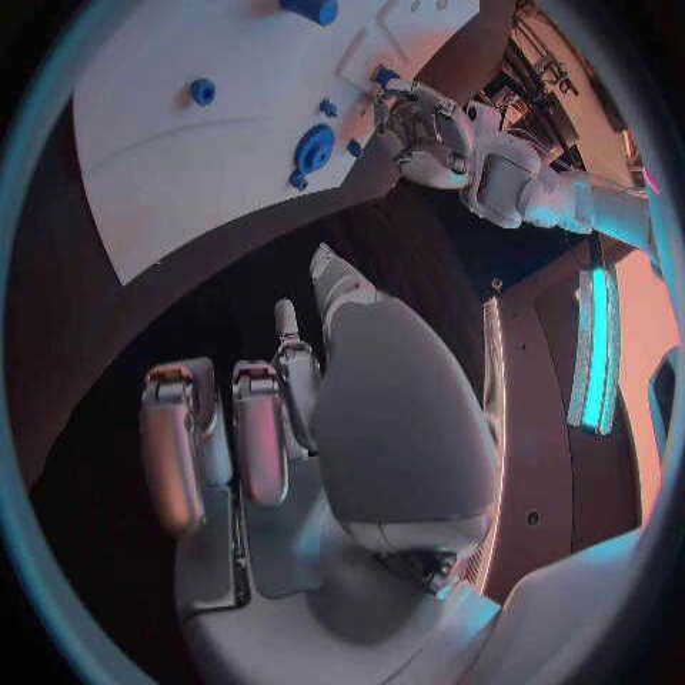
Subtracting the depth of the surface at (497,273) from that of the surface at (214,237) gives -1704 millimeters.
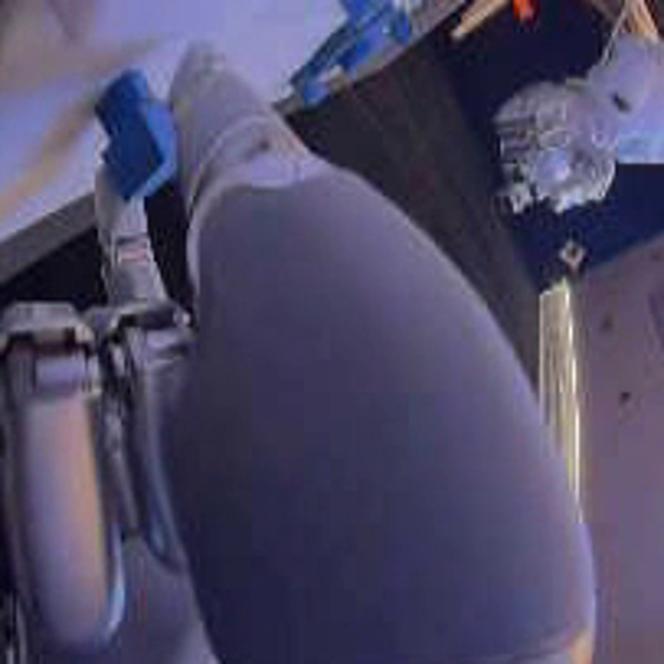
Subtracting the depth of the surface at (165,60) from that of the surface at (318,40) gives 114 millimeters.
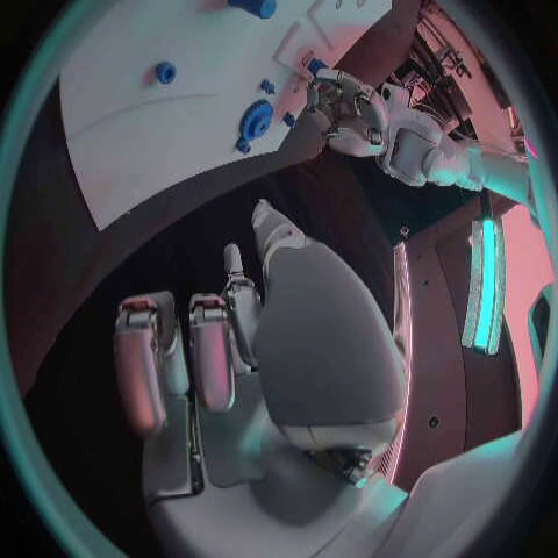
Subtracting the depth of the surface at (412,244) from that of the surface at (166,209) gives -1648 millimeters.
